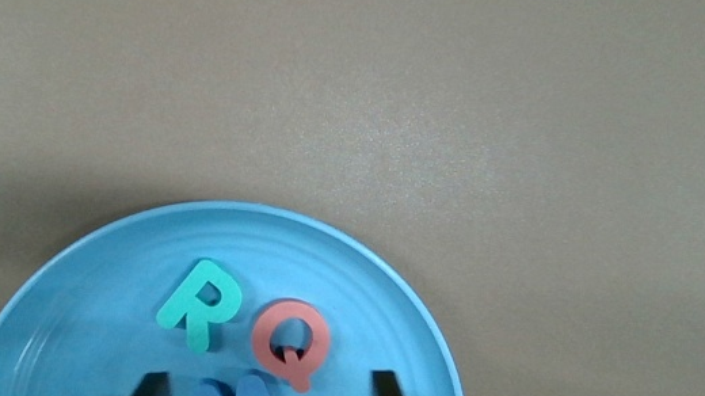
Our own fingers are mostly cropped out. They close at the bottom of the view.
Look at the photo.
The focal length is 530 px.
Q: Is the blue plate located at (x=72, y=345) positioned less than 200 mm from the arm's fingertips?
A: Yes.
